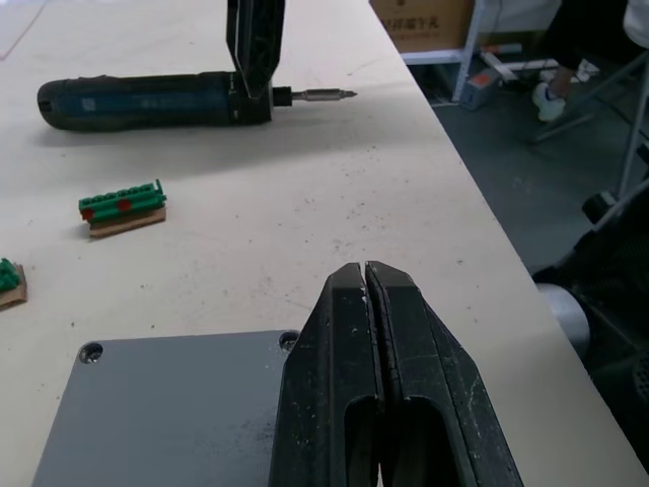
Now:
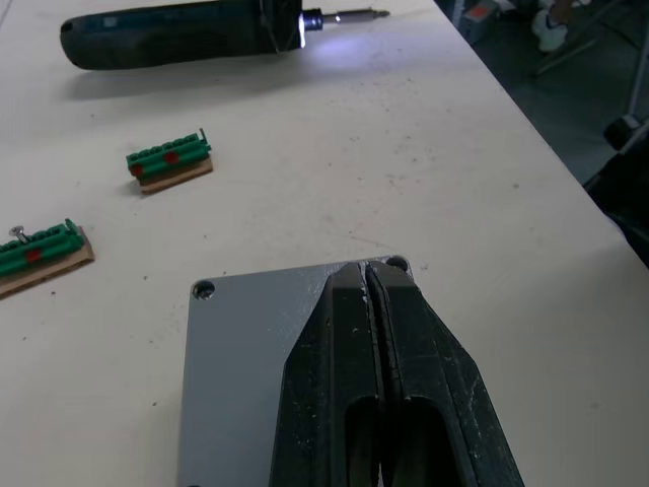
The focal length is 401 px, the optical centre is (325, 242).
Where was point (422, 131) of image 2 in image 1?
[377, 198]
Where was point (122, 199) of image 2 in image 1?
[69, 241]
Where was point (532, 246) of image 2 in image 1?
[467, 326]
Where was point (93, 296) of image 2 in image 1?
[16, 339]
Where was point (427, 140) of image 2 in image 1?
[380, 208]
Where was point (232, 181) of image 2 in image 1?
[181, 232]
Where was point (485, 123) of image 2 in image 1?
[440, 195]
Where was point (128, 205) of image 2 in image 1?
[74, 248]
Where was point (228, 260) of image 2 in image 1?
[159, 313]
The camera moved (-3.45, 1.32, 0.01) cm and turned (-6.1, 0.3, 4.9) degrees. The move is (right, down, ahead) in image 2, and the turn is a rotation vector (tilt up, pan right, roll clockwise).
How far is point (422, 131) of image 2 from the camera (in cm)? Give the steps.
In image 1: (377, 198)
Lens distortion: small
Corrected for the turn = (377, 198) rotated by (6.1, -0.3, -4.9) degrees = (370, 150)
Parallax in x = 370 - 422 = -52 px
Pixels from centre = 370 - 325 = 45 px
Depth = (focal length * move right - pixels from centre * move ahead) / parallax = (401 * (-3.45) - 45 * 0.01) / (-52) = (-1383.45 - 0.45) / (-52) = -1383.9 / (-52) = 26.6 cm
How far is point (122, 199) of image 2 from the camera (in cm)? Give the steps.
In image 1: (69, 241)
Lens distortion: small
Corrected for the turn = (69, 241) rotated by (6.1, -0.3, -4.9) degrees = (64, 220)
Parallax in x = 64 - 122 = -58 px
Pixels from centre = 64 - 325 = -261 px
Depth = (focal length * move right - pixels from centre * move ahead) / parallax = (401 * (-3.45) - (-261) * 0.01) / (-58) = (-1383.45 - (-2.61)) / (-58) = -1380.84 / (-58) = 23.8 cm
